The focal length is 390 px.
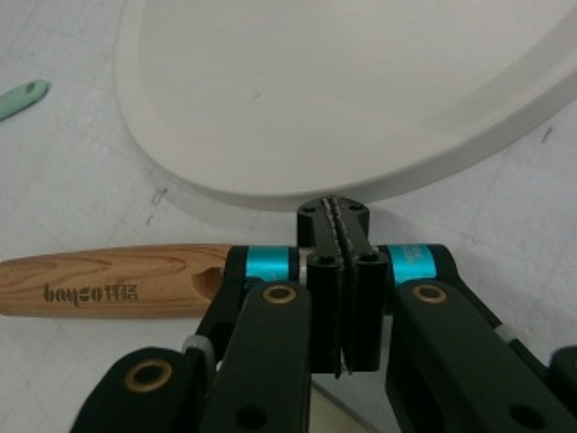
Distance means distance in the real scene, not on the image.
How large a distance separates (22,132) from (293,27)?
6.94 inches

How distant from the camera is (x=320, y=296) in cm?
7.0

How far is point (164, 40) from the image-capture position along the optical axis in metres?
0.164

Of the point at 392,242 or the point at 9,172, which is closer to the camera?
the point at 392,242

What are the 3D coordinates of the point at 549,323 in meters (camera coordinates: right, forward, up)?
(0.056, 0.083, -0.023)

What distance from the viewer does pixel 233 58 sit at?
0.461 ft

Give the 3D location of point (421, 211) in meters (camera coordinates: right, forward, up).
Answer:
(0.035, 0.104, 0.001)

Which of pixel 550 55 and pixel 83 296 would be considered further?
pixel 83 296

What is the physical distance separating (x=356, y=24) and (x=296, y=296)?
0.305 feet

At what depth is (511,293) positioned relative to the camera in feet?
0.290

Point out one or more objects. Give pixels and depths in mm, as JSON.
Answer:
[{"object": "wooden handle", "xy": [105, 278], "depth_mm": 124}]

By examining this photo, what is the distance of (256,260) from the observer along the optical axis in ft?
0.260

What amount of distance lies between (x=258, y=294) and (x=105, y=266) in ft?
0.266

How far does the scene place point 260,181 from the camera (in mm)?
117

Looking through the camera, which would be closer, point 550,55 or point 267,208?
point 550,55

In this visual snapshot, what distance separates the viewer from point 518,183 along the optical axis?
0.095 m

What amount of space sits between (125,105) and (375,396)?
0.465 ft

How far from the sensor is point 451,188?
102mm
